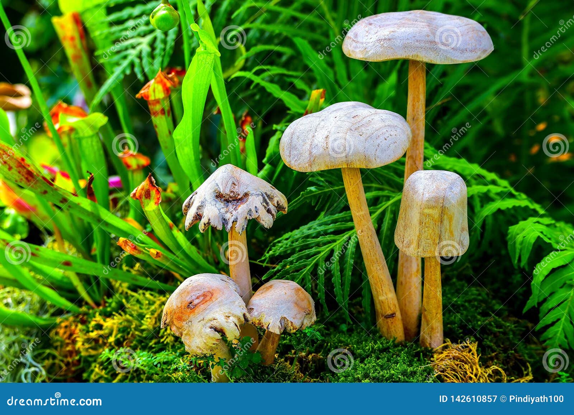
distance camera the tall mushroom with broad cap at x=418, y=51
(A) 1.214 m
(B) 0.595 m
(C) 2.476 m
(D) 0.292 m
(B) 0.595 m
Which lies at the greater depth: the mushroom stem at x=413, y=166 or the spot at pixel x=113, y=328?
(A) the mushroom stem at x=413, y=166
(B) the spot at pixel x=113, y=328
(B) the spot at pixel x=113, y=328
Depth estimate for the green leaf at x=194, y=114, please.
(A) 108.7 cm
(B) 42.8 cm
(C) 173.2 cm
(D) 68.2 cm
(D) 68.2 cm
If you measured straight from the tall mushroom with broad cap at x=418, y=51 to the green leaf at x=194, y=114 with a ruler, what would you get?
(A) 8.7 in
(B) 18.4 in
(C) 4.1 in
(A) 8.7 in
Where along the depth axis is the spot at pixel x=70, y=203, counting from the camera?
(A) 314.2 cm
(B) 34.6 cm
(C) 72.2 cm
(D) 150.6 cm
(C) 72.2 cm
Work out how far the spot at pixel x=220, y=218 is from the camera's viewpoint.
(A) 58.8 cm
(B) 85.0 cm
(A) 58.8 cm
